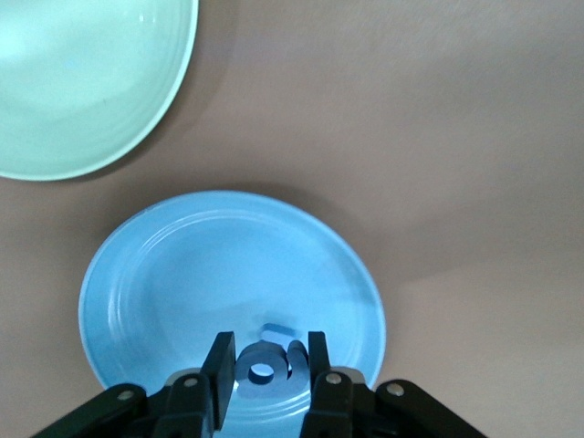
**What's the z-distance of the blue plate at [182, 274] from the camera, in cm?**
23.6 cm

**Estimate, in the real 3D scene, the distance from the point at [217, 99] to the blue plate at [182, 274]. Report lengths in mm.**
115 mm

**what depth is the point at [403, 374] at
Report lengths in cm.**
25.9 cm

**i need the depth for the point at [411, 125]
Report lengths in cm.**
20.9 cm

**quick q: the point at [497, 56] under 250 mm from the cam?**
Yes

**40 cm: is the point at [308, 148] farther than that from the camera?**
No

